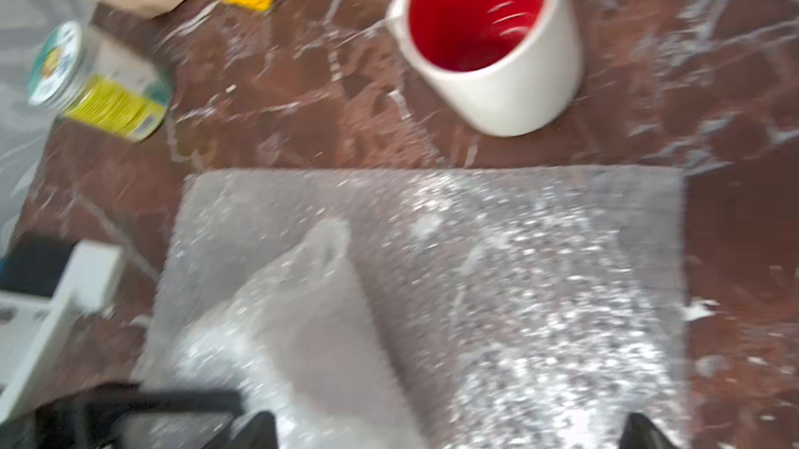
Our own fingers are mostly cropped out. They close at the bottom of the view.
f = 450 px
* **jaw tip to the bubble wrap at pixel (519, 270) distance:** 17 centimetres
* **L/R offset from the jaws to the white mug at pixel (479, 19):** right: 2 centimetres
* **the white mug at pixel (479, 19) forward separation from the gripper tips along the gripper's pointing direction:** 23 centimetres
